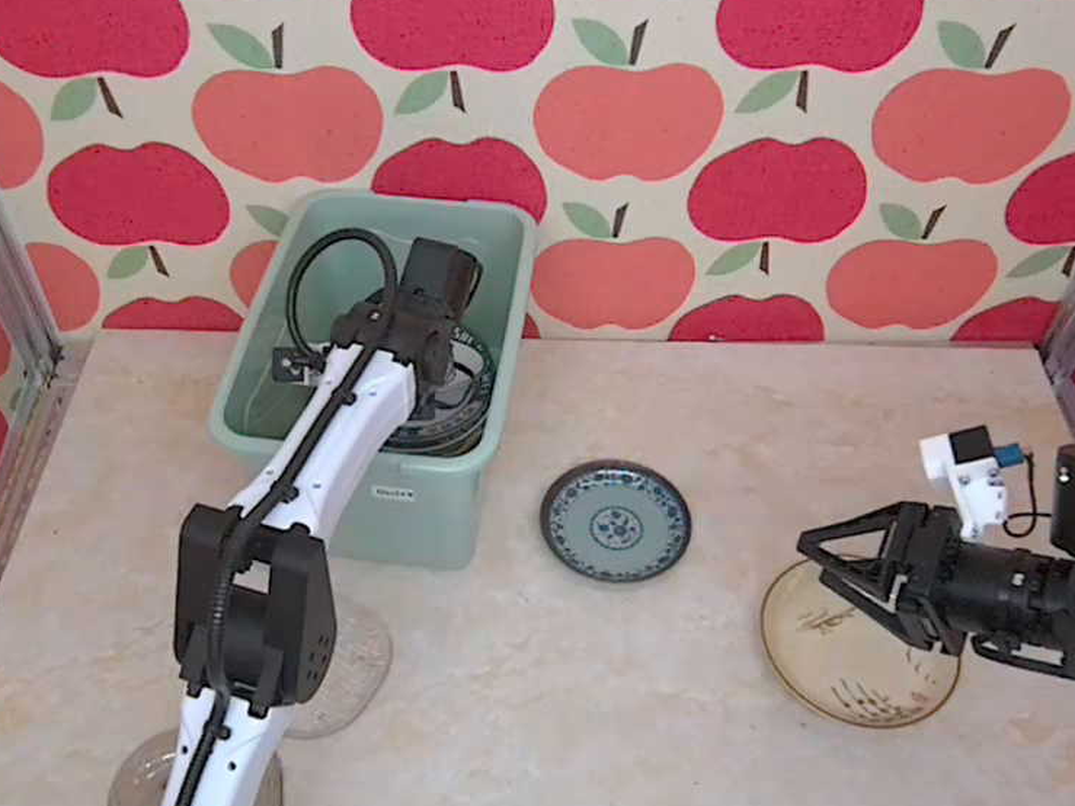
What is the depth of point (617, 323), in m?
1.267
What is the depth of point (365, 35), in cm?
99.6
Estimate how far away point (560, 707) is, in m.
0.956
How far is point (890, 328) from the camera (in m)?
1.260
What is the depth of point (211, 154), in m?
1.091
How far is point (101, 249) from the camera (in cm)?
116.3
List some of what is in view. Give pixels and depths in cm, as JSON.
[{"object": "blue floral pattern plate", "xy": [601, 521], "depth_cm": 107.4}]
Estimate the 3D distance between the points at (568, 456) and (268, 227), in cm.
40.6
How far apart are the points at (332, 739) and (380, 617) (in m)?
0.131
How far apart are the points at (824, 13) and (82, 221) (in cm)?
77.6
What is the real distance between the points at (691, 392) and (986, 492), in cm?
50.0
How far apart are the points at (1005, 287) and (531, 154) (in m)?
0.566
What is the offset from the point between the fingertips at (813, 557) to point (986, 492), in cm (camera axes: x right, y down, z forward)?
10.4, -4.8, -4.1
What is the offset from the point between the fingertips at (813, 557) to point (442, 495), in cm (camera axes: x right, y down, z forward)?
-27.2, -3.7, 17.7
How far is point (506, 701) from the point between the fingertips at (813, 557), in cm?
33.3
